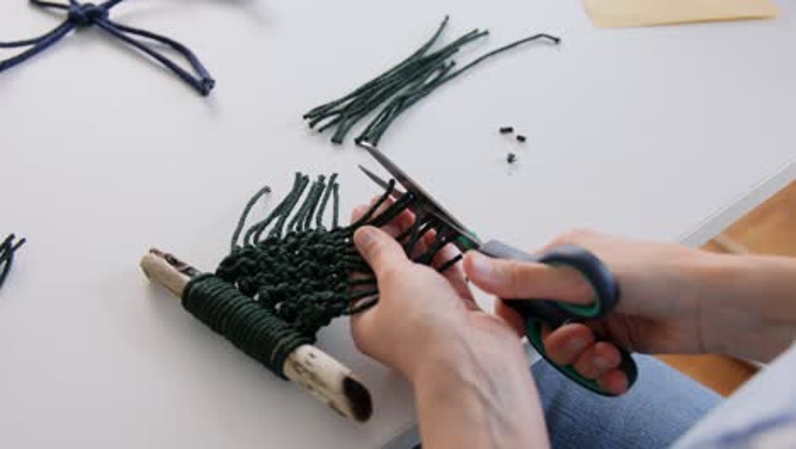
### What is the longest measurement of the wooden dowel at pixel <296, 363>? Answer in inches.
Approximately 5.3 in.

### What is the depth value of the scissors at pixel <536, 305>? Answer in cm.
Approximately 71.7 cm.

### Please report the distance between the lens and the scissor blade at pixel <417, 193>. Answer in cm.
Approximately 75.6 cm.

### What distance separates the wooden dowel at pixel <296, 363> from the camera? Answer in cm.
Approximately 68.2 cm.

